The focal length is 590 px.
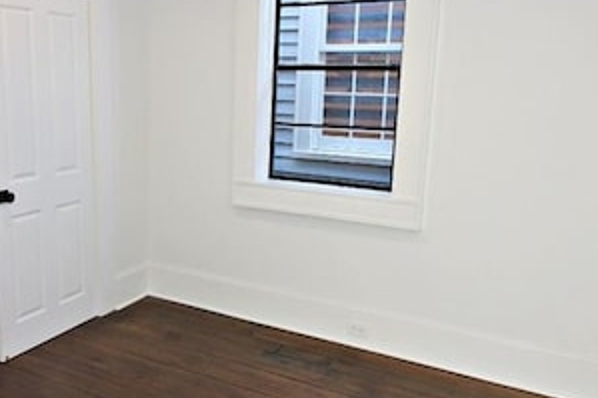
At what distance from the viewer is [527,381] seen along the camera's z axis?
3.31 meters

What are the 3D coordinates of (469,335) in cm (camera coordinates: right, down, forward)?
(91, 75, 341)

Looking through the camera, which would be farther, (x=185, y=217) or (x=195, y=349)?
(x=185, y=217)

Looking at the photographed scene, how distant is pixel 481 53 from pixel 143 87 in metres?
2.15

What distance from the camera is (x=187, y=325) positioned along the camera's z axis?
12.4 ft

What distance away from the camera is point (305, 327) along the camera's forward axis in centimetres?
380

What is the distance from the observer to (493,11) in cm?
315

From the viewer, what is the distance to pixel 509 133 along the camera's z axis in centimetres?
320

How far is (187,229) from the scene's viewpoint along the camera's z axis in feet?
13.4

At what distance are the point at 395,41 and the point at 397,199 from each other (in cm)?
100

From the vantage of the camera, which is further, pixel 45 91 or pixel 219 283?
pixel 219 283

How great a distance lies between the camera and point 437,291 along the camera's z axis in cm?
345

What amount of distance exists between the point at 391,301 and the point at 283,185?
0.96m

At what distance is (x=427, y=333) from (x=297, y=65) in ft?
5.91

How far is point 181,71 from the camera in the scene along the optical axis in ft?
12.9

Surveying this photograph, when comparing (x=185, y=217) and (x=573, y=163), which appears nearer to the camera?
(x=573, y=163)

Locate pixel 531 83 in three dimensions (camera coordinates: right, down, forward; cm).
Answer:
(113, -58, 313)

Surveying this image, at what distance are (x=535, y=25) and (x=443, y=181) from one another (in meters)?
0.88

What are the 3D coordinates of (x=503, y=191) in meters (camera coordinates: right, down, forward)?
(1.04, -0.04, 3.25)

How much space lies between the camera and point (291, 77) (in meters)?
3.93

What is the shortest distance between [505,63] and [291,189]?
136 cm
